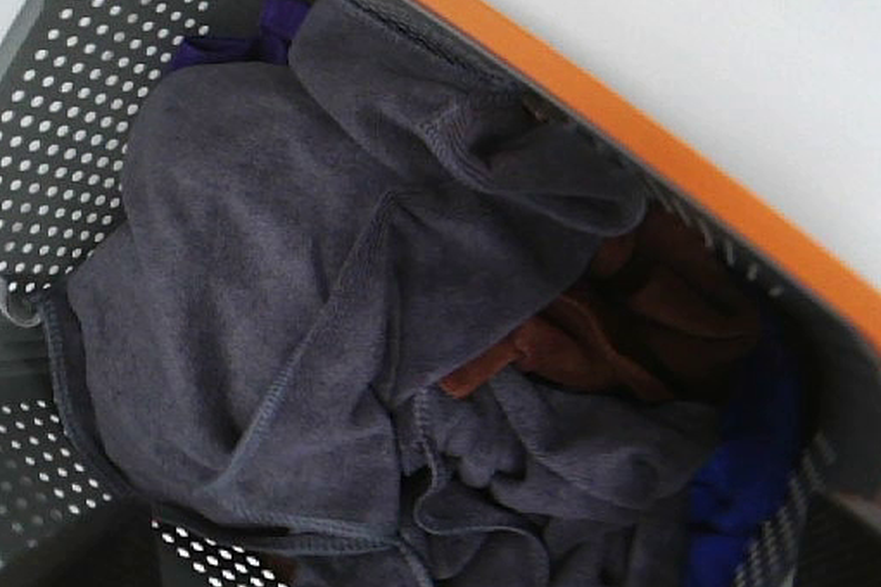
What's the horizontal offset of the towel near (273, 287) from the tool tip in this view? Tell me briefly. 0.08m to the left, roughly.
tcp to the towel near (273, 287) along the approach axis, how far
Tell me briefly. 0.24m forward.
